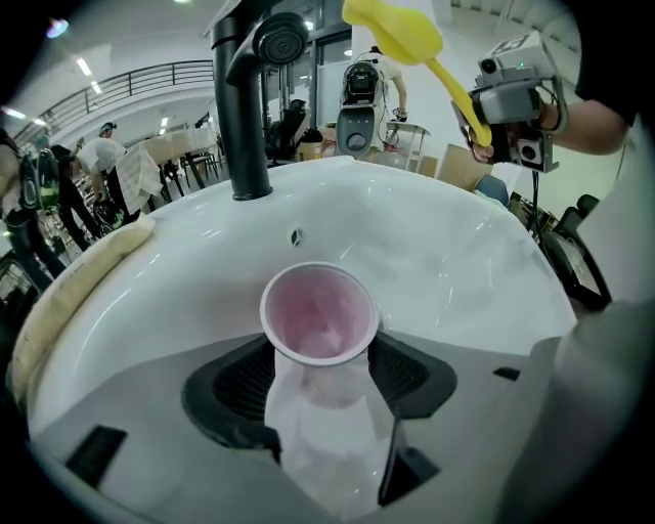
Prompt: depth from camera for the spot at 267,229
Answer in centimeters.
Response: approx. 12.8 cm

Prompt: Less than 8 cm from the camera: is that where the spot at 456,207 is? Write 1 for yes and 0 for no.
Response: 0

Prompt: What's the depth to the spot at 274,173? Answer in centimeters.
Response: approx. 20.0 cm

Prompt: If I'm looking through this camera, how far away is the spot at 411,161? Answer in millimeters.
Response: approx. 1440 mm

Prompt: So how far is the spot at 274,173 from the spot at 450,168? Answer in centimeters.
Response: approx. 211.6 cm

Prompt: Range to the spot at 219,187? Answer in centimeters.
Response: approx. 15.6 cm

